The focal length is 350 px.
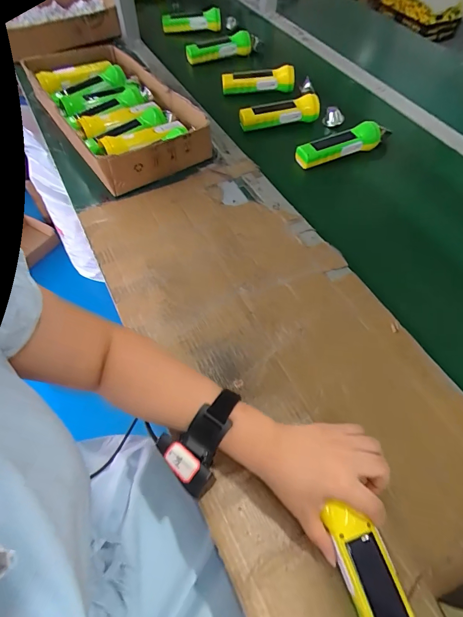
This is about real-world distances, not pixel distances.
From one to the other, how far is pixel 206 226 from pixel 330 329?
0.263m

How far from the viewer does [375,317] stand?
1.581 feet

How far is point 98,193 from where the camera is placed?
0.620 m

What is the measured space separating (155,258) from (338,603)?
46.8 cm

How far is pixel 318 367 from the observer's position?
44.2 cm

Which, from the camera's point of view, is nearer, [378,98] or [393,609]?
[393,609]

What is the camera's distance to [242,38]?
0.876m

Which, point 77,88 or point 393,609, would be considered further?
point 77,88

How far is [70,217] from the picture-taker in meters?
1.178

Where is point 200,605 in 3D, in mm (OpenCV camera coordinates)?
(-34, 329, 387)

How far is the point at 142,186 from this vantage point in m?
0.616

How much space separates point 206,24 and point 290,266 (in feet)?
2.831

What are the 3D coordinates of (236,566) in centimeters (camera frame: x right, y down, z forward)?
(0.5, 24.8, 33.6)

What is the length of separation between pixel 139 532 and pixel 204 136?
0.602 metres

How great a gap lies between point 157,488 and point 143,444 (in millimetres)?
72

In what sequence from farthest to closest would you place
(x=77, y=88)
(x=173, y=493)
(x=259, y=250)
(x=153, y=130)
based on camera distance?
(x=77, y=88) → (x=153, y=130) → (x=259, y=250) → (x=173, y=493)

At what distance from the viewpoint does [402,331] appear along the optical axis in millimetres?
476

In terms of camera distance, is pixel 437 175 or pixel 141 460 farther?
pixel 437 175

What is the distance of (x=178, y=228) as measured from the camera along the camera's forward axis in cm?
57.8

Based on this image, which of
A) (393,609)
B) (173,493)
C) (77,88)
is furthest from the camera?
(77,88)

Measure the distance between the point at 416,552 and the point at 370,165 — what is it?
0.651 m

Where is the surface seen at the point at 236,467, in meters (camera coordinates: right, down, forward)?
(0.005, 0.174, 0.381)

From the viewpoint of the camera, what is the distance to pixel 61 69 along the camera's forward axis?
2.453ft
